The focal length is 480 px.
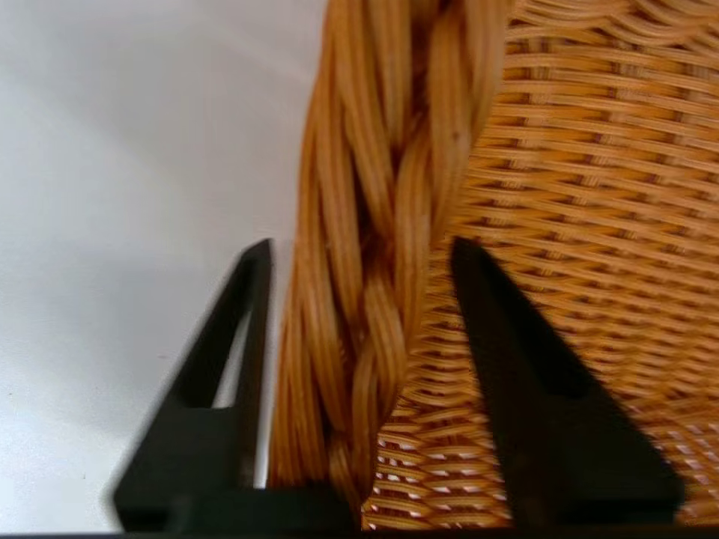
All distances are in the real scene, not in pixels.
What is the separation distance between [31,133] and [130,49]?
0.106ft

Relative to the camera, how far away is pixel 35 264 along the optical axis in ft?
0.42

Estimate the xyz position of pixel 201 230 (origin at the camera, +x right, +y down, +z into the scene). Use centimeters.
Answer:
(-4.6, -1.1, 13.7)

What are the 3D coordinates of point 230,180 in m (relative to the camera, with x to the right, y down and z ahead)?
(-0.036, -0.024, 0.132)

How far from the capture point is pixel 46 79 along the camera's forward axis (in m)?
0.11

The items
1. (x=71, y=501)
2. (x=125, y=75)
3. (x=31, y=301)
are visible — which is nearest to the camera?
(x=125, y=75)

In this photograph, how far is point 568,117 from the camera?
0.451ft

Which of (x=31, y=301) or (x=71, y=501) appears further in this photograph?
(x=71, y=501)

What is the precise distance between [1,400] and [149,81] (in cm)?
11.2

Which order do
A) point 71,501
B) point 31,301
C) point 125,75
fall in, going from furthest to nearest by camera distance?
point 71,501, point 31,301, point 125,75

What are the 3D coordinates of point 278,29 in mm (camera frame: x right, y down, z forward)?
(-20, -59, 117)

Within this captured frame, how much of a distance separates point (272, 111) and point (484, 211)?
0.07m

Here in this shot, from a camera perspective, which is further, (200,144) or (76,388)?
(76,388)

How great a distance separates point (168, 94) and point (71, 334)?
0.08m

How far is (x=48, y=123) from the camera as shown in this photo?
0.11 m

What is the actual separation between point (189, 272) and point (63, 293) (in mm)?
36

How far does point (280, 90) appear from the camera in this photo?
0.407 ft

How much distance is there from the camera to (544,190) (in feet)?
0.48

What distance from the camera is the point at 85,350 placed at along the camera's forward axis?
0.475 ft

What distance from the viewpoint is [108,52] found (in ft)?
0.36

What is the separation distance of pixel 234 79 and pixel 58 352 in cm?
9.8

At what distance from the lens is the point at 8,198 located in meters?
0.12

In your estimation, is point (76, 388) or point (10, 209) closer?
point (10, 209)
